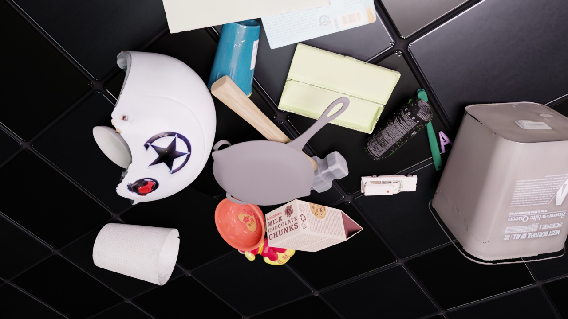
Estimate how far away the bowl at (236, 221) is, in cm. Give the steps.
Edge pixels: (240, 204), (240, 251)
True span across the line of sight ≈ 10.5 cm
Apparent span = 251 - 204 = 47 px
Focal length ≈ 410 px
Depth = focal length * true span / apparent span = 410 * 10.5 / 47 = 91.6 cm
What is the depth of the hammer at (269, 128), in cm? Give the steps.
Edge pixels: (224, 75), (336, 178)
True span across the line of sight ≈ 27.6 cm
Apparent span = sqrt((336 - 224)^2 + (178 - 75)^2) = 152 px
Depth = focal length * true span / apparent span = 410 * 27.6 / 152 = 74.4 cm
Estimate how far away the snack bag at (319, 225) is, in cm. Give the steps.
Edge pixels: (265, 216), (362, 229)
True span across the line of sight ≈ 21.4 cm
Apparent span = sqrt((362 - 265)^2 + (229 - 216)^2) = 98 px
Depth = focal length * true span / apparent span = 410 * 21.4 / 98 = 89.5 cm
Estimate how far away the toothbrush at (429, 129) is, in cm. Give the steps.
Edge pixels: (420, 89), (440, 169)
True span across the line of sight ≈ 15.7 cm
Apparent span = sqrt((440 - 420)^2 + (169 - 89)^2) = 82 px
Depth = focal length * true span / apparent span = 410 * 15.7 / 82 = 78.5 cm
